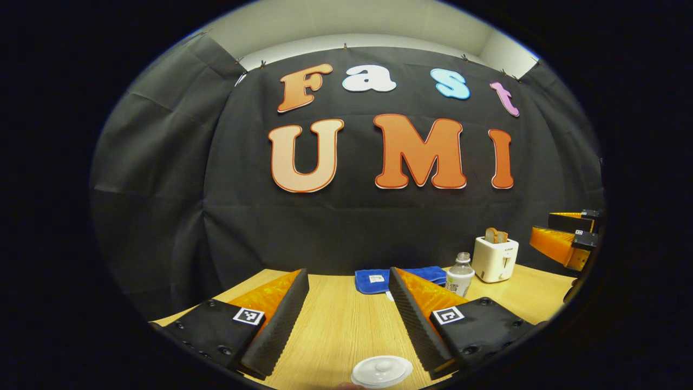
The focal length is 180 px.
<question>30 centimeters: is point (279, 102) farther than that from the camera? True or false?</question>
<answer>True.</answer>
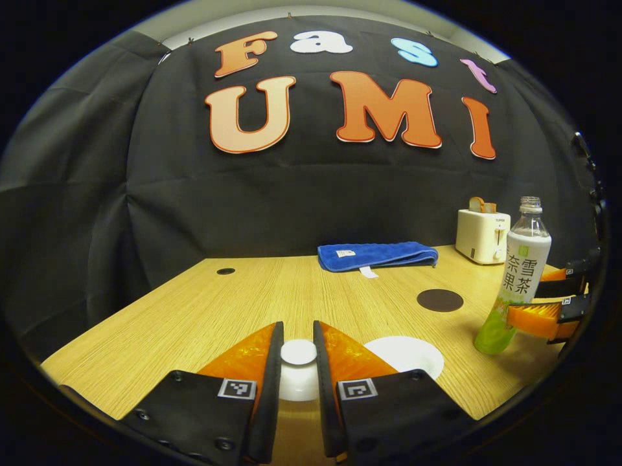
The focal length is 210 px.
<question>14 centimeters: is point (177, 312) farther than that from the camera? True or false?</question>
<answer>True.</answer>
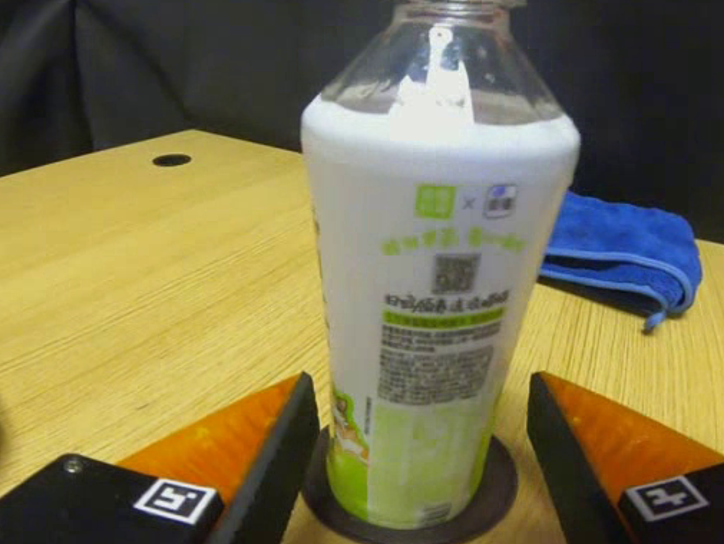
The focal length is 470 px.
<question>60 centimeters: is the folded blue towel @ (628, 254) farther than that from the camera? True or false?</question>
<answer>False.</answer>
